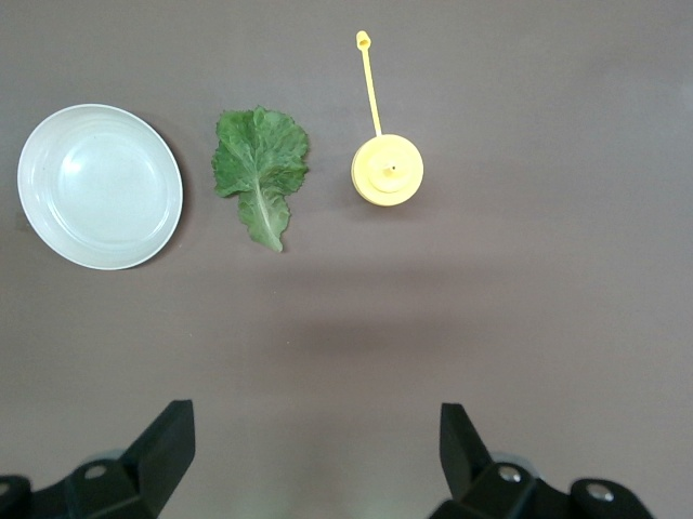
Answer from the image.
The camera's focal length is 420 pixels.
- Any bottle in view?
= No.
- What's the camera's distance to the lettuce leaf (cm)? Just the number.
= 50.5
